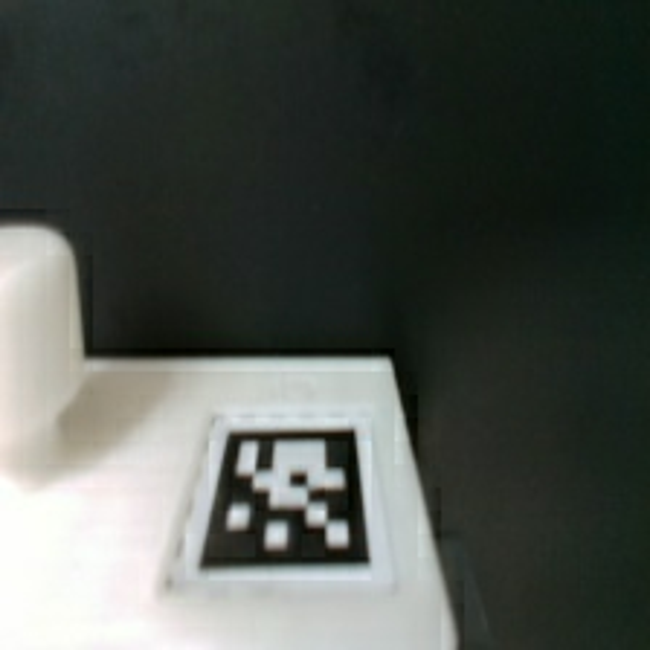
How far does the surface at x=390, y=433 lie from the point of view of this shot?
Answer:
Around 7.2 cm.
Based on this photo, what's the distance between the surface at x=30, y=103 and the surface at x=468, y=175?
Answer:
Estimated: 7.6 cm.
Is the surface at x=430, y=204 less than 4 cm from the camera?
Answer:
Nope.
